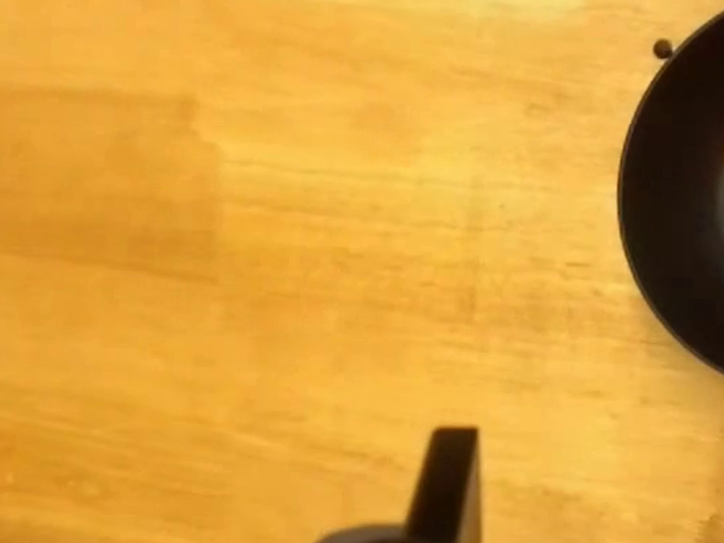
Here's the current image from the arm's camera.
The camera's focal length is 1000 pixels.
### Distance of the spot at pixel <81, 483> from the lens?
approx. 62.0 centimeters

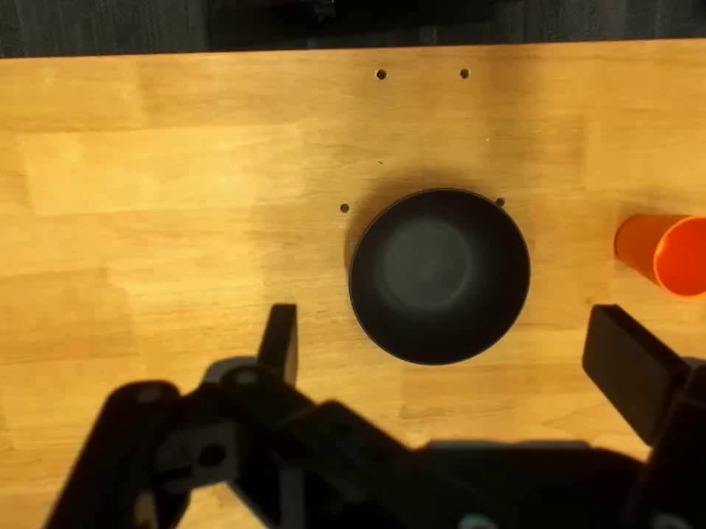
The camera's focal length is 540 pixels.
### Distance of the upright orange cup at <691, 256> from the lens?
approx. 56.0 centimeters

